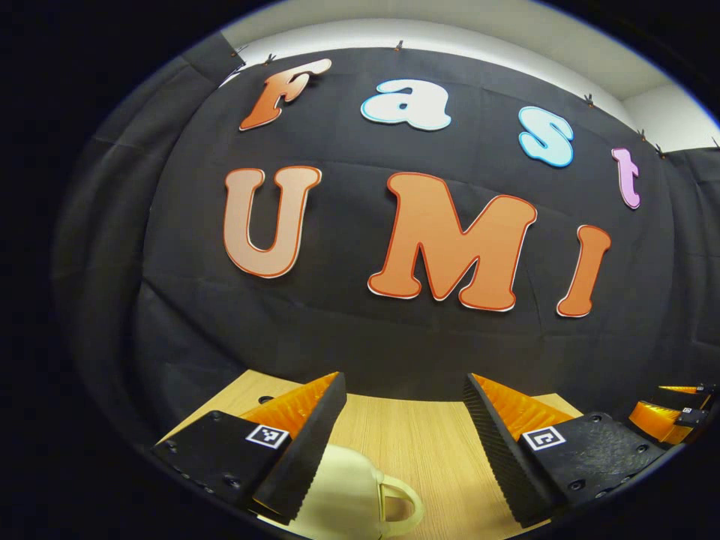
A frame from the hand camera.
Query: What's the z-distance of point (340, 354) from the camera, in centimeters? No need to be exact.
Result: 59 centimeters
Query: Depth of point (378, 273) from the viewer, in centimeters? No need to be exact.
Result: 53 centimeters
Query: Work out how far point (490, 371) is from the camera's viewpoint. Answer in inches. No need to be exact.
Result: 21 inches
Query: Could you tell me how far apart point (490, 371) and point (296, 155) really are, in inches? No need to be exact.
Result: 32 inches
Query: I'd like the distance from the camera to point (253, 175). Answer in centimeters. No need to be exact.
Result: 55 centimeters
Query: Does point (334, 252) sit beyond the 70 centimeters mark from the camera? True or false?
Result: False
